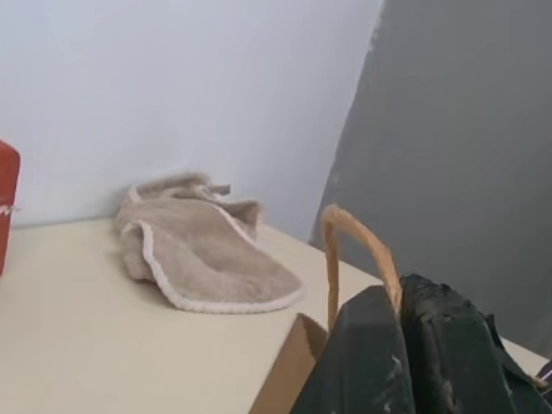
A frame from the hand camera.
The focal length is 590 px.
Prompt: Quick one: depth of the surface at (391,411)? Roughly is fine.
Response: around 2 in

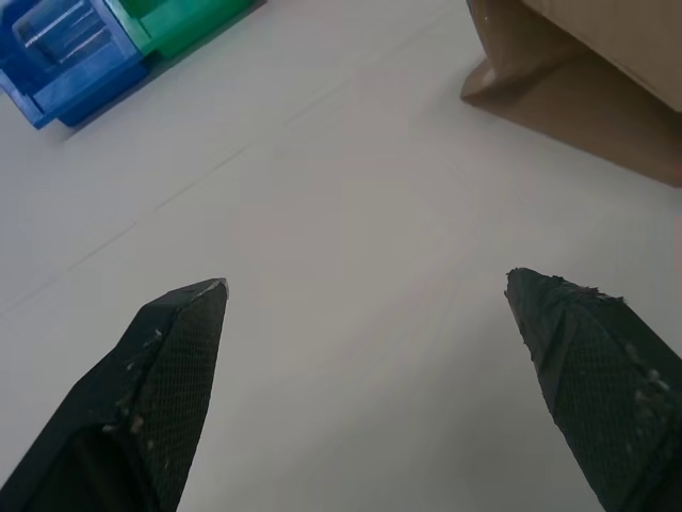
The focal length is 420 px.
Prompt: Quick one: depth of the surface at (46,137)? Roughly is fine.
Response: around 16 in

